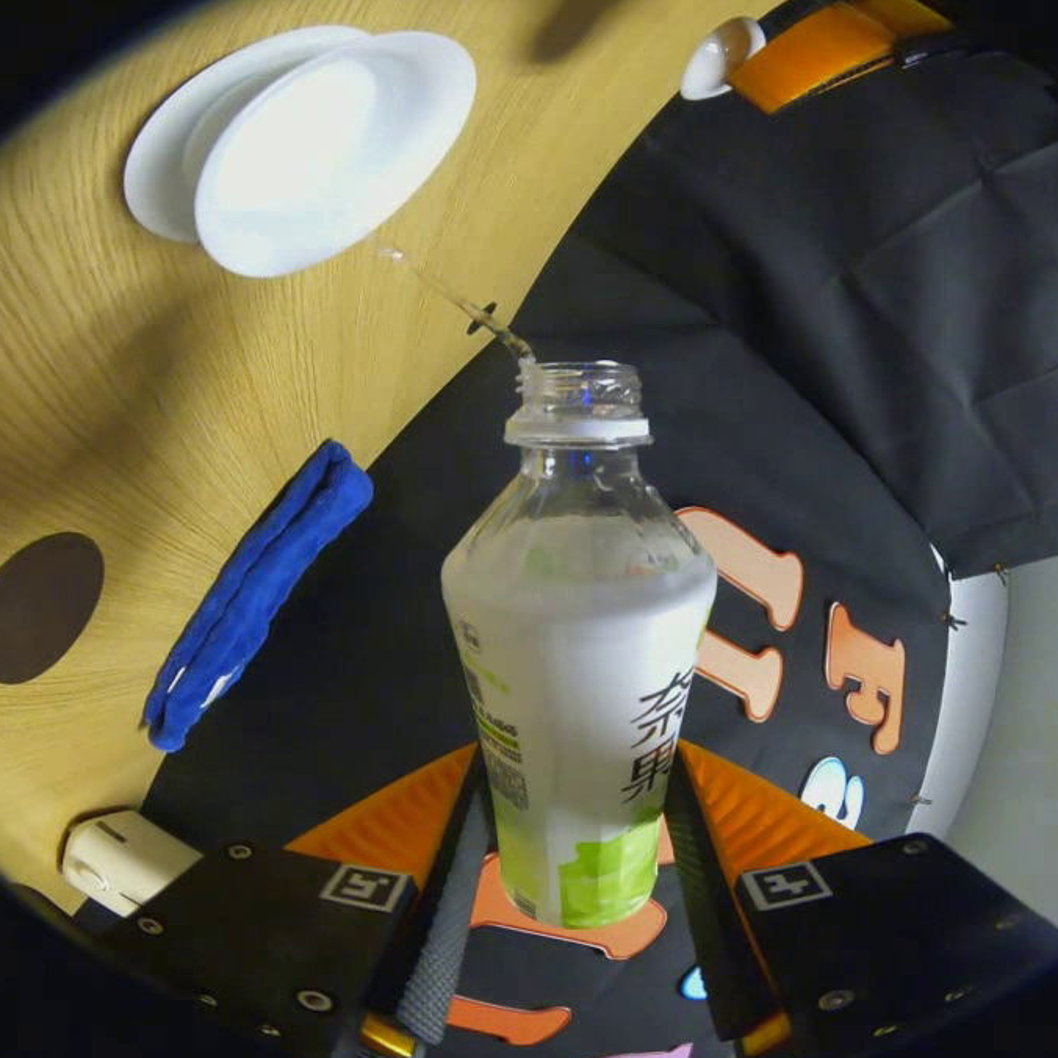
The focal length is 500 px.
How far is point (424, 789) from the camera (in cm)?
10.7
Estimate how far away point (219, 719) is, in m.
0.407
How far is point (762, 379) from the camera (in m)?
0.784
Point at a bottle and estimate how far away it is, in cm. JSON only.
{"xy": [578, 568], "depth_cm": 8.7}
